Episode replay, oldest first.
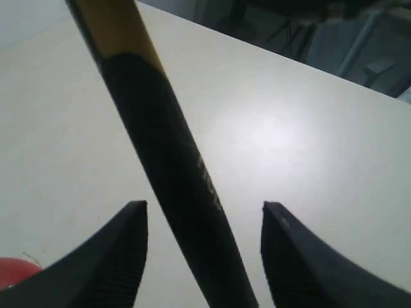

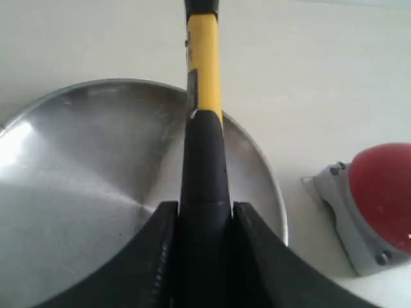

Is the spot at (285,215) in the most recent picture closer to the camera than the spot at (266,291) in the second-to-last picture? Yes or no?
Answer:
Yes.
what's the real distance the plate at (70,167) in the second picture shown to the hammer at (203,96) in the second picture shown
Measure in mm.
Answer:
128 mm.
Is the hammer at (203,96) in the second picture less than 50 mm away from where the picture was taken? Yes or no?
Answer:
No.
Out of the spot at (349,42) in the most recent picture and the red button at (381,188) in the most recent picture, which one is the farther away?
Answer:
The spot at (349,42) in the most recent picture.
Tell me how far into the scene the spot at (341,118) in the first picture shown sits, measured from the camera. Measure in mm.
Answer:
549 mm.
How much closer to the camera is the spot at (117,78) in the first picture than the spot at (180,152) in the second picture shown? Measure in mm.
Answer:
164 mm.
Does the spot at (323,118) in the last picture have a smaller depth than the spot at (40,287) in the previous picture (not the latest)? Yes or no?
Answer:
No.
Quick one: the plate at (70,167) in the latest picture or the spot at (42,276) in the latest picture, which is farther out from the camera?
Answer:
The plate at (70,167) in the latest picture.
